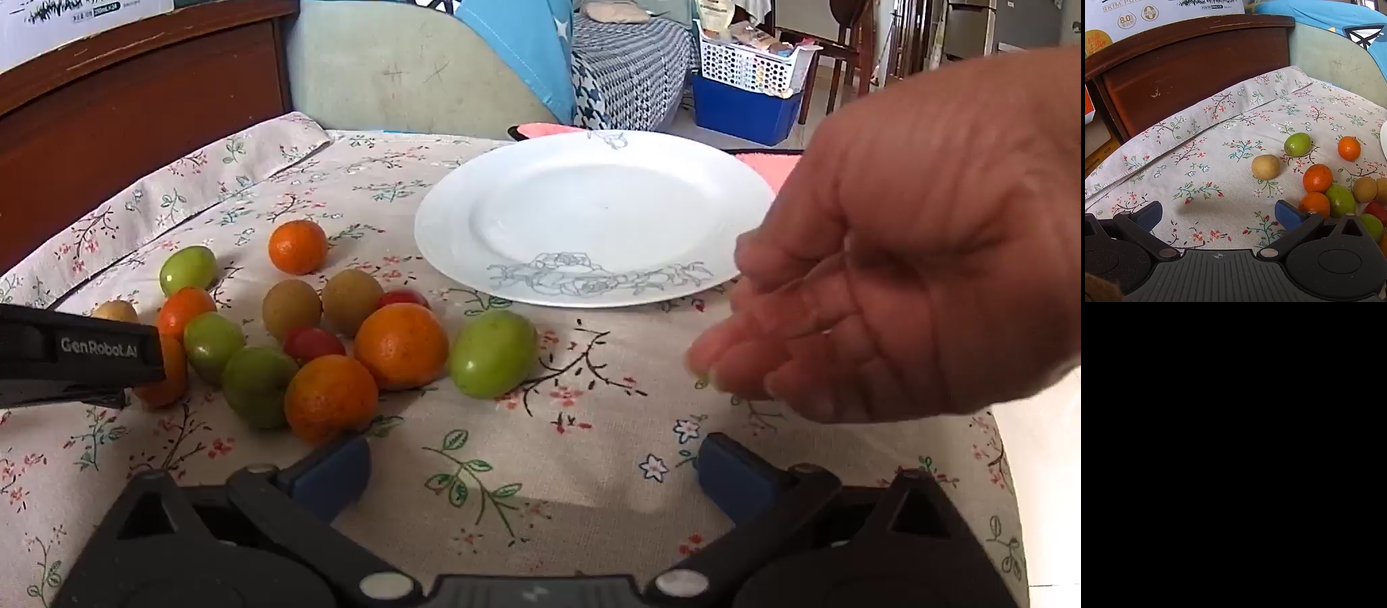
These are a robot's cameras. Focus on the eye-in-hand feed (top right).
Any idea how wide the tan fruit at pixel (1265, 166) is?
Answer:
Roughly 3.0 centimetres.
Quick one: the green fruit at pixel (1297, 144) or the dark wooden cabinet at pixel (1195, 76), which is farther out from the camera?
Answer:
The dark wooden cabinet.
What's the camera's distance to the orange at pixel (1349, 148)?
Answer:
Roughly 16.1 centimetres.
